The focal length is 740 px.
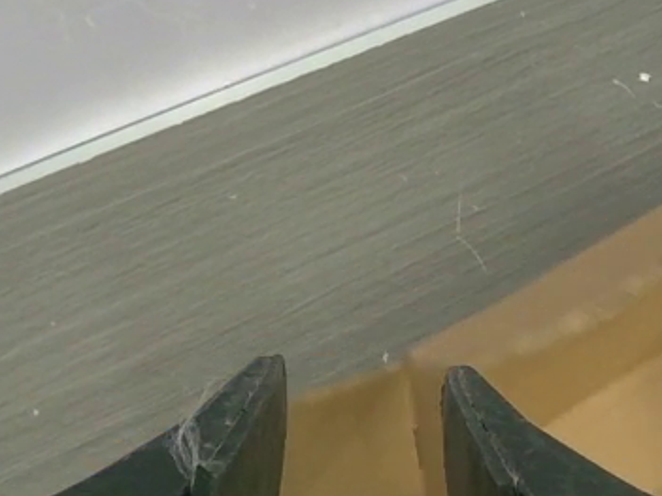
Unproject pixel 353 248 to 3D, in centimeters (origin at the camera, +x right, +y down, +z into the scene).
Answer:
(1.4, 0.0, 45.2)

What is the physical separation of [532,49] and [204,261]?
265mm

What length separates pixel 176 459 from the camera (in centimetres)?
9.2

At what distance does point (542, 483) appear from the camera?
0.082m

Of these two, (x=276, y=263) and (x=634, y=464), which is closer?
(x=634, y=464)

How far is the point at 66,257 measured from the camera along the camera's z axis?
0.469 metres

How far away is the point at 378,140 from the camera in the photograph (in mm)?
487

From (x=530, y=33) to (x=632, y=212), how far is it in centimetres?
15.3

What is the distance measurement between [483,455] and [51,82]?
44.9 cm

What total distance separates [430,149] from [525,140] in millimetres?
61

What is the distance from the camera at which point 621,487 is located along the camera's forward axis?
3.18 inches

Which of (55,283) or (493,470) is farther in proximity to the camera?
(55,283)

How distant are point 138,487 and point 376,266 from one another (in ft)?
1.202

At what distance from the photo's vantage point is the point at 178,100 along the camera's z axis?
51.5 cm

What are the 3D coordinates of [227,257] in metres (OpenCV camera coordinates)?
(-0.063, 0.006, 0.458)

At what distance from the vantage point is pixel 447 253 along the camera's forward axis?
17.50 inches

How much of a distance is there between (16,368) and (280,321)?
158 mm

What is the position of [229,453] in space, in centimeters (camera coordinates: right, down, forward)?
(-1.3, 2.6, 9.4)

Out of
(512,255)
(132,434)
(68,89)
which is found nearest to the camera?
(132,434)

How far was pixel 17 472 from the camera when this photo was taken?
40.9 cm

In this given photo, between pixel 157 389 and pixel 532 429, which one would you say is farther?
pixel 157 389

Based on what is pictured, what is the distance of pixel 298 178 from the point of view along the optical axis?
0.479 meters

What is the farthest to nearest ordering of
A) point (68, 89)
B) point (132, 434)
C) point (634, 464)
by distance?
point (68, 89) > point (132, 434) > point (634, 464)
